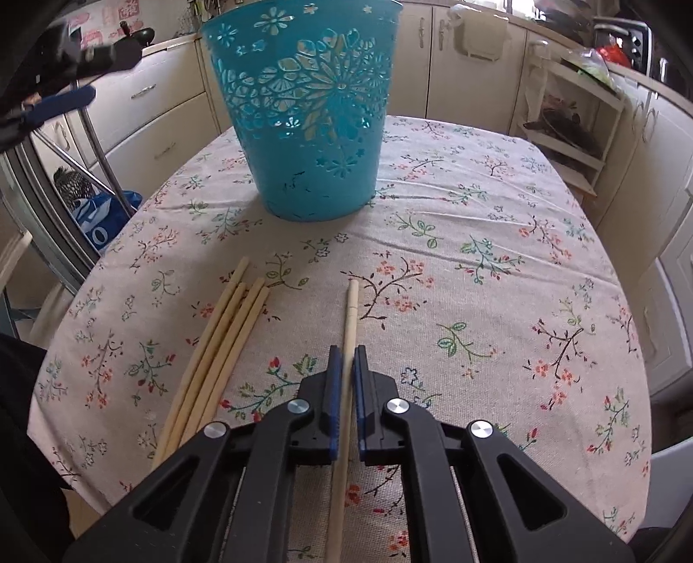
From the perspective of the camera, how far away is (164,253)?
182mm

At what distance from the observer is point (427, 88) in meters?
0.822

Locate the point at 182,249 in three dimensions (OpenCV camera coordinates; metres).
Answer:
(-0.134, -0.033, 0.185)

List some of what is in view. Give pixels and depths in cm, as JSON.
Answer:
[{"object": "teal basket", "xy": [309, 126], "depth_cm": 13.2}, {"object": "single chopstick", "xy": [350, 312], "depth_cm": 14.6}]

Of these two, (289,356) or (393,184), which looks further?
(393,184)

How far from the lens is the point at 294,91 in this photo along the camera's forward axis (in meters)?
0.112

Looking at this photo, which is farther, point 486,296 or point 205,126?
point 205,126

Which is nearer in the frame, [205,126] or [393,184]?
[393,184]

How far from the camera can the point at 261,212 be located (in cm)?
20.7

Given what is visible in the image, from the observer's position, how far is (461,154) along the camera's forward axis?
26.2 cm

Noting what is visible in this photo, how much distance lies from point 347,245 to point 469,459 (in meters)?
0.148

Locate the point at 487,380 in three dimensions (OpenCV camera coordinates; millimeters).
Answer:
(71, 46, 118)

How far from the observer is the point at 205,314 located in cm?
15.0

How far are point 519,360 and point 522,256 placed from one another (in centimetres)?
8.6

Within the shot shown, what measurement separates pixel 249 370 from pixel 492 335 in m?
0.134

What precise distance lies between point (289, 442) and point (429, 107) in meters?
1.207

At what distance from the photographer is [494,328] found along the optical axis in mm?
136

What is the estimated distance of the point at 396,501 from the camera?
0.087 meters
